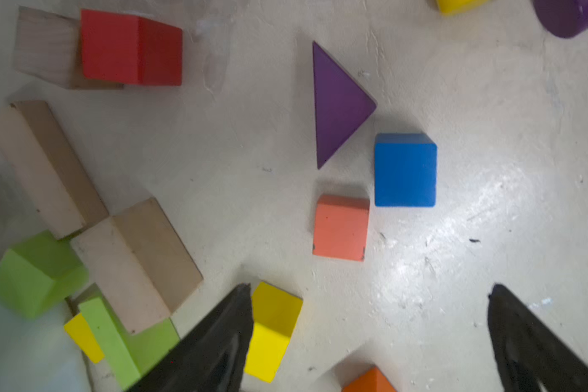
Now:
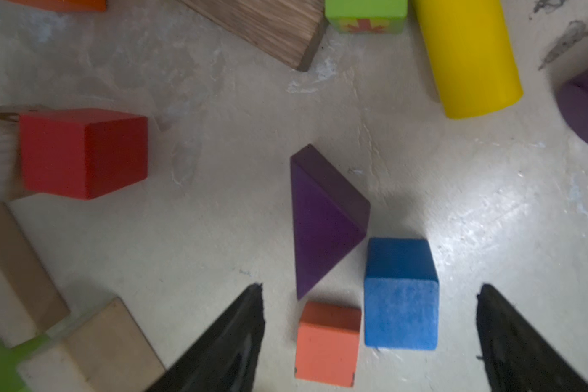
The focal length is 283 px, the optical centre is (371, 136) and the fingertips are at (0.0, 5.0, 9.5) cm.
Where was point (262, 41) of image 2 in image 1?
out of view
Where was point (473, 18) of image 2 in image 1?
out of view
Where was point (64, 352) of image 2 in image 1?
[113, 226]
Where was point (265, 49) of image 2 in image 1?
out of view
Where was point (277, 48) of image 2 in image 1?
out of view
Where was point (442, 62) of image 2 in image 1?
out of view
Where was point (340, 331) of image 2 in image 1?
[353, 209]
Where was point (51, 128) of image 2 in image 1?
[109, 18]
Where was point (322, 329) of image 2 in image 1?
[337, 207]
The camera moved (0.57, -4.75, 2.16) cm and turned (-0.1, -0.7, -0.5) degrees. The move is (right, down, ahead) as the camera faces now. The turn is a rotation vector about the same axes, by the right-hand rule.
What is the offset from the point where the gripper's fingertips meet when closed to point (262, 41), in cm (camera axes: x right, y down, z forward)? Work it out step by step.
Same point in image 1: out of view, so can't triangulate
Estimated depth ~ 11.1 cm
Right of the camera ~ -4.3 cm
Down from the camera ~ -3.5 cm
Offset = (right, down, depth) - fingertips = (-4.3, -3.5, 11.1) - (0.0, 5.0, 9.5) = (-4.3, -8.5, 1.6) cm
Is that point where the fingertips would close? no
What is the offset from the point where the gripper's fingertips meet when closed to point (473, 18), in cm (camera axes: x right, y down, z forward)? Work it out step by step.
Same point in image 1: out of view, so can't triangulate
Estimated depth ~ 9.3 cm
Right of the camera ~ 3.4 cm
Down from the camera ~ -3.7 cm
Offset = (right, down, depth) - fingertips = (3.4, -3.7, 9.3) - (0.0, 5.0, 9.5) = (3.4, -8.7, -0.2) cm
Is that point where the fingertips would close? no
